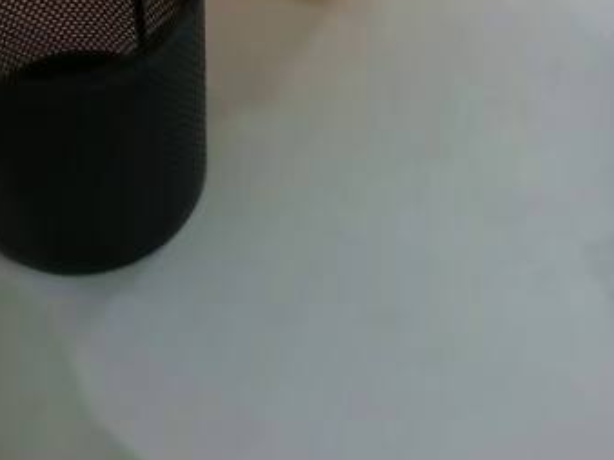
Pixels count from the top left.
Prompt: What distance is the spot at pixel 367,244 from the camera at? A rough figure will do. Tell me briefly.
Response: From the viewpoint of this photo, the spot at pixel 367,244 is 35 centimeters away.

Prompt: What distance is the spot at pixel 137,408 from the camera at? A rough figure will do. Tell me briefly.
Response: From the viewpoint of this photo, the spot at pixel 137,408 is 32 centimeters away.

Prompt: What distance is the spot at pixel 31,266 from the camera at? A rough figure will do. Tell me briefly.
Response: From the viewpoint of this photo, the spot at pixel 31,266 is 33 centimeters away.

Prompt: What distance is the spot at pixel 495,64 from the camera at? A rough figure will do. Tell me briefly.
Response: From the viewpoint of this photo, the spot at pixel 495,64 is 38 centimeters away.

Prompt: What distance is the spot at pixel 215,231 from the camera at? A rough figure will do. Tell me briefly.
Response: From the viewpoint of this photo, the spot at pixel 215,231 is 35 centimeters away.

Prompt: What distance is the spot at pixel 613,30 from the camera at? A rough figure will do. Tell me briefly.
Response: From the viewpoint of this photo, the spot at pixel 613,30 is 39 centimeters away.

